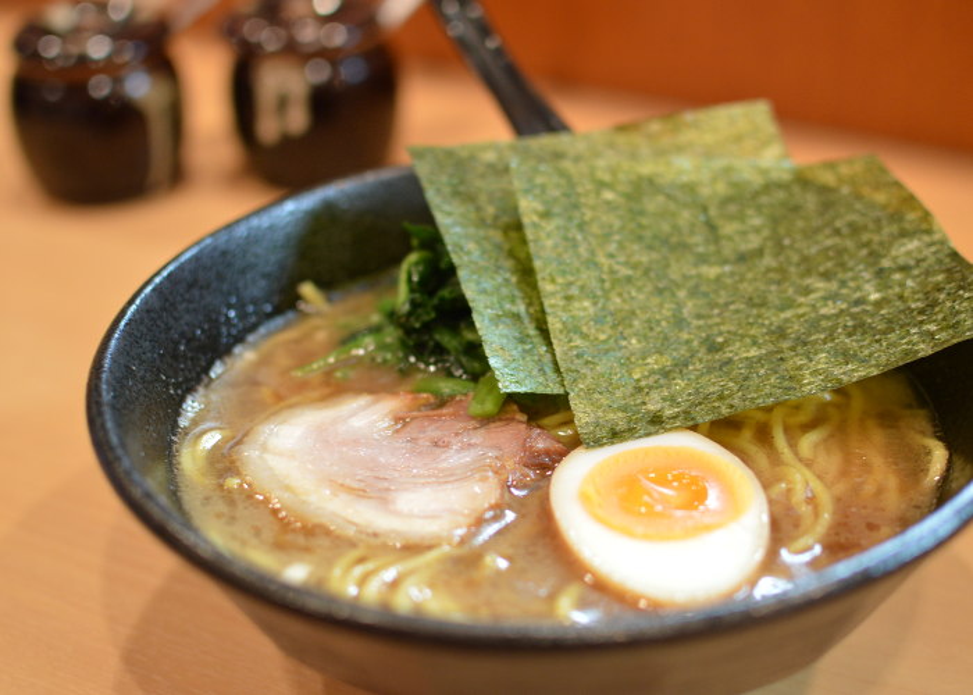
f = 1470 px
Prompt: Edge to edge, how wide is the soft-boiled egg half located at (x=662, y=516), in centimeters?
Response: Best guess: 4.6 cm.

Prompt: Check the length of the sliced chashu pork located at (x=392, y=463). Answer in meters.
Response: Somewhere around 0.071 m.

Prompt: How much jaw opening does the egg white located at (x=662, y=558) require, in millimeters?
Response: Probably around 43 mm.

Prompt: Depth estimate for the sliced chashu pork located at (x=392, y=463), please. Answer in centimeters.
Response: Close to 32.8 cm.

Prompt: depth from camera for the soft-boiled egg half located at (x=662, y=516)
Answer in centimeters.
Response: Estimated at 29.9 cm.

